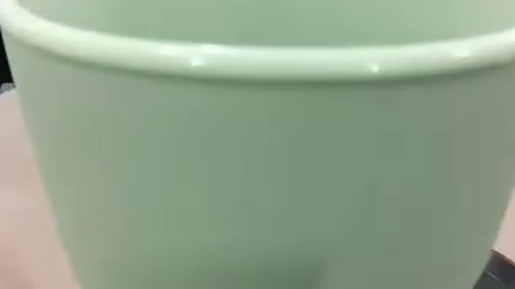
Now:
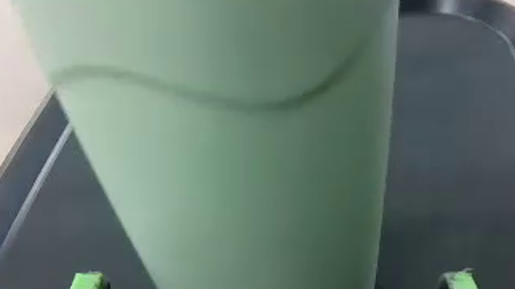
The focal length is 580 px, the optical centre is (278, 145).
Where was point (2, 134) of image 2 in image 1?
hidden
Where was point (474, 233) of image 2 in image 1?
out of view
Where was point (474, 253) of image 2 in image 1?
out of view
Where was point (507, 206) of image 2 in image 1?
out of view
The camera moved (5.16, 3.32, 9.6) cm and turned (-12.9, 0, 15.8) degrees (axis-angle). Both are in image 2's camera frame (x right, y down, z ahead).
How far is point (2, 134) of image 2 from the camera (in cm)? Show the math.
In image 1: hidden, so can't triangulate
Depth: about 30.0 cm
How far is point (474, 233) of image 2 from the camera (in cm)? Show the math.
In image 1: out of view, so can't triangulate
Depth: about 20.4 cm
